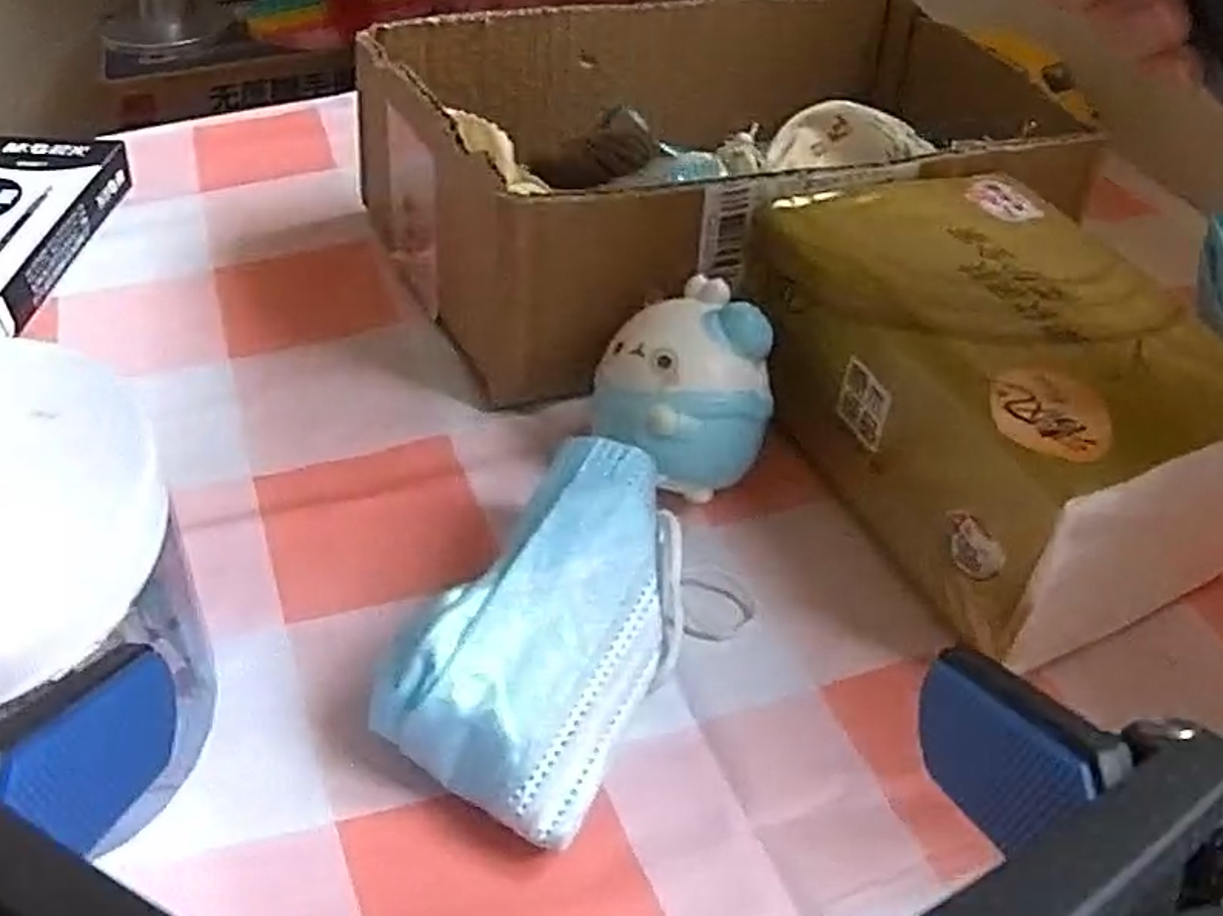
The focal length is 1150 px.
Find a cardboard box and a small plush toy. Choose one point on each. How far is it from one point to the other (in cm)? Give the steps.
Cardboard box: pixel (562, 260), depth: about 30.0 cm
Small plush toy: pixel (693, 391), depth: about 27.7 cm
Gap in the image plane: about 4.6 cm
Depth gap = 30.0 - 27.7 = 2.3 cm
Distance = sqrt(gap in the image plane^2 + depth gap^2) = sqrt(4.6^2 + 2.3^2) = 5.1 cm
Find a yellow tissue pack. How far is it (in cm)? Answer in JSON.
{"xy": [1009, 368], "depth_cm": 25.0}
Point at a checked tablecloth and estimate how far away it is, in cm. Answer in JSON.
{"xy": [316, 307], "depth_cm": 37.4}
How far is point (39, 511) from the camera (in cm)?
19.4
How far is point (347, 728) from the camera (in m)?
0.241
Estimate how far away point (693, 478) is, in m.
0.285
